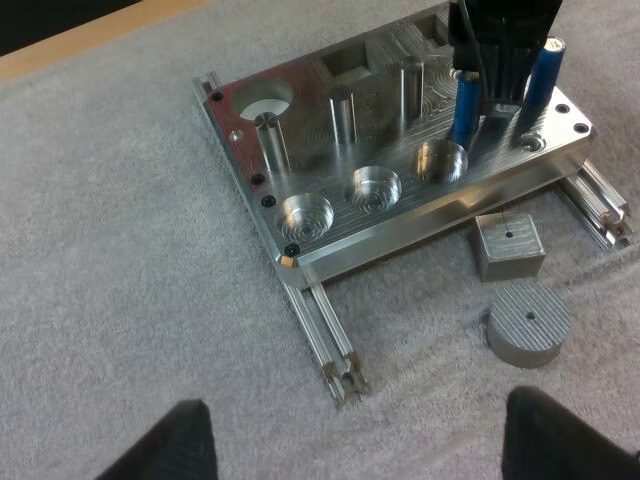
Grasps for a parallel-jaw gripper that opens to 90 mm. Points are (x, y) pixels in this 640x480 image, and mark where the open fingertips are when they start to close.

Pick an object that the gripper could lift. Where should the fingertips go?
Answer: [[248, 154], [301, 147]]

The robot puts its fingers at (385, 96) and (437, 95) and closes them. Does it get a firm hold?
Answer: Yes

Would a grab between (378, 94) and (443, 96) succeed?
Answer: Yes

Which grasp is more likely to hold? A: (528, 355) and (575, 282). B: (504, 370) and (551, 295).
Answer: B

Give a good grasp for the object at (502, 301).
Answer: [[473, 308], [578, 351]]

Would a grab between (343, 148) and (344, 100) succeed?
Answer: Yes

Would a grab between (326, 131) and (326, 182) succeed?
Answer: No

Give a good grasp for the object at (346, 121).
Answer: [[316, 127], [370, 120]]

